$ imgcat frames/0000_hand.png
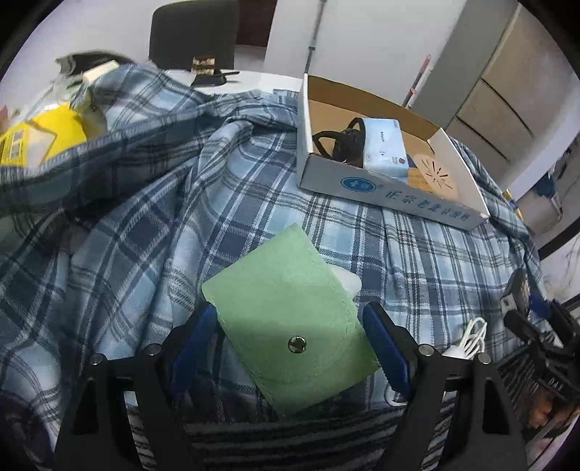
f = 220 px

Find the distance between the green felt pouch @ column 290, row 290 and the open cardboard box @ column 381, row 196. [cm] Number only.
12.6
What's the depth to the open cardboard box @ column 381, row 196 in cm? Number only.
18.2
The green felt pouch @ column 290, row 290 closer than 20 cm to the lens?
Yes
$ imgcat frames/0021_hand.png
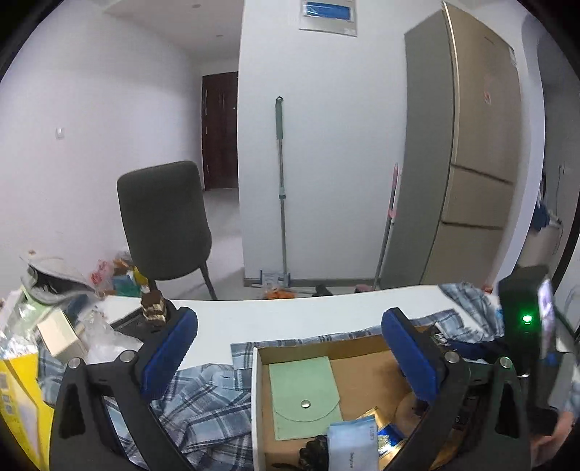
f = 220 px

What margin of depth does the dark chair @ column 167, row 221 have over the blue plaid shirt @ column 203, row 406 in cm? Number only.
64.0
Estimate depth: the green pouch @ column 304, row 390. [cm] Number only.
20.0
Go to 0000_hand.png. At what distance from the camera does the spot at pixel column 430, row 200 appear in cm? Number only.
17.7
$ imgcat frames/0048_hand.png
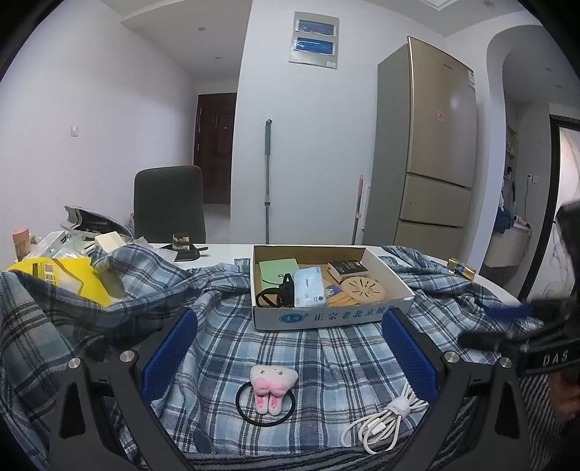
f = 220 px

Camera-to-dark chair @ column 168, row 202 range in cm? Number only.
94.8
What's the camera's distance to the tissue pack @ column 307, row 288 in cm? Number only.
29.7
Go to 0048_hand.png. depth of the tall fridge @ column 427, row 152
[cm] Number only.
90.8
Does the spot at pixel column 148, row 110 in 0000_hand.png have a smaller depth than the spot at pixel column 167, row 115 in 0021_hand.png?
Yes
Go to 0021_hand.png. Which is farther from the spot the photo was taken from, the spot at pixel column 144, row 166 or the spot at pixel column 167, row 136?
spot at pixel column 167, row 136
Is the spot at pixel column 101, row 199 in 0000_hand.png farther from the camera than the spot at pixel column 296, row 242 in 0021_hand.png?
No
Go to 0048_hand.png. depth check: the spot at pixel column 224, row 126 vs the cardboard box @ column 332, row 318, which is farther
spot at pixel column 224, row 126
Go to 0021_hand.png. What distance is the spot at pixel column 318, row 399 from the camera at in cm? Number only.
19.1
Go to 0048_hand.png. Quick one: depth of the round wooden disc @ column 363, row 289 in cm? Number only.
35.5
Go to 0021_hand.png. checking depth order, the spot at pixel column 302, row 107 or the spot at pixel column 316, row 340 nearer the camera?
spot at pixel column 316, row 340
